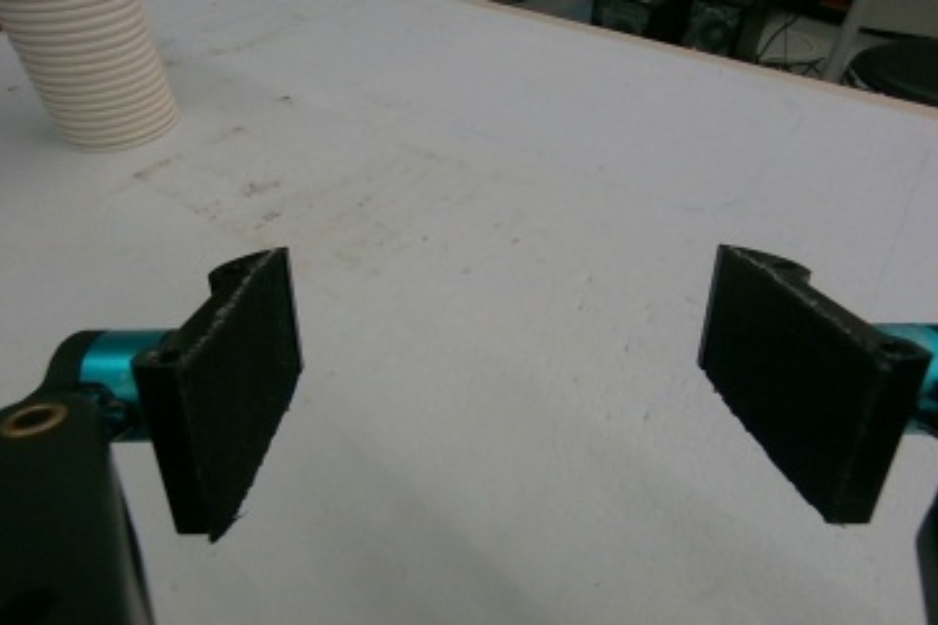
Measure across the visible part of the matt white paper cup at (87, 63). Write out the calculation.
Real size ≈ 6.8 cm
Edge pixels: (34, 84), (149, 41)
Size in the image = √((149 - 34)² + (84 - 41)²) = 123 px
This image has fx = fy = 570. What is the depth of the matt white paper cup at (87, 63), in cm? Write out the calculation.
Distance from the camera = focal length · real size / size in the image = 570 · 6.8 / 123 = 31.5 cm
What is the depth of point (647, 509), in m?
0.179
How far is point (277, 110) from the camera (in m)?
0.383
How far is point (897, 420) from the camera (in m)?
0.071
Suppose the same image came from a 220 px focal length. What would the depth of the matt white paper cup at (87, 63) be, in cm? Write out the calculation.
Distance from the camera = focal length · real size / size in the image = 220 · 6.8 / 123 = 12.2 cm
